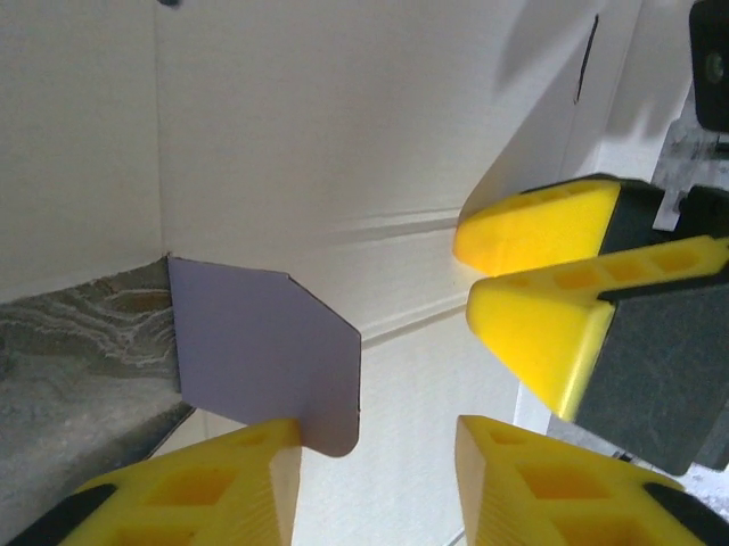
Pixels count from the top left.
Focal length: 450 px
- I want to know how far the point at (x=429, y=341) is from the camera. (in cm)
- approximately 18.6 cm
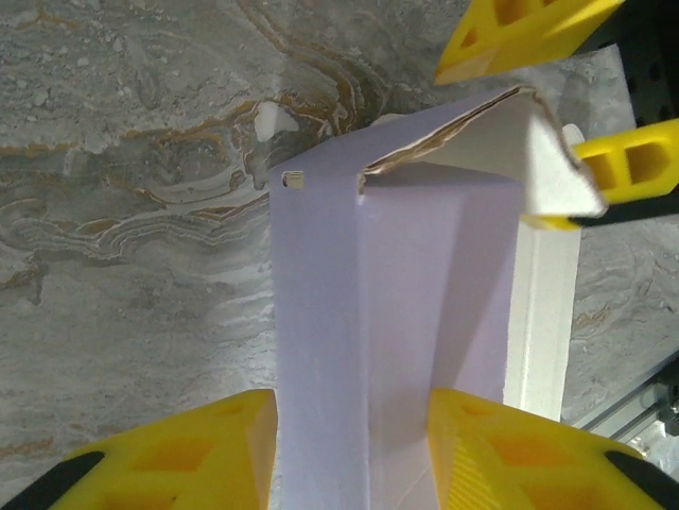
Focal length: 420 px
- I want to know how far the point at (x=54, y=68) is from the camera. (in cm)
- approximately 16.9 cm
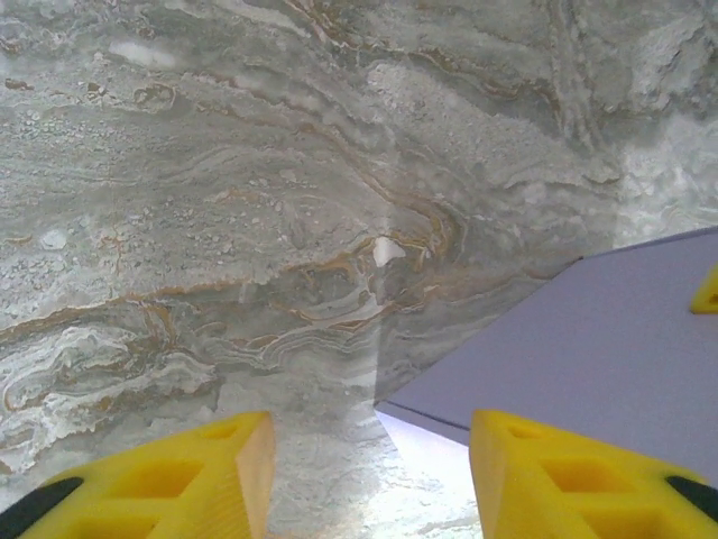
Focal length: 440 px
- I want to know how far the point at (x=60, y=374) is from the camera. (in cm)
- approximately 20.8 cm
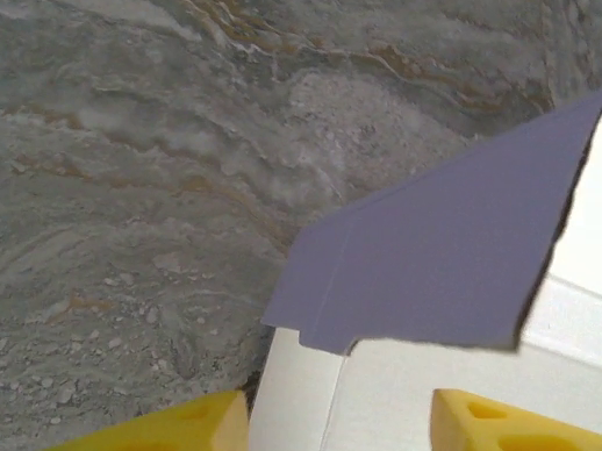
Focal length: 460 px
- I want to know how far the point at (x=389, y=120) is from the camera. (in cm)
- approximately 22.7 cm
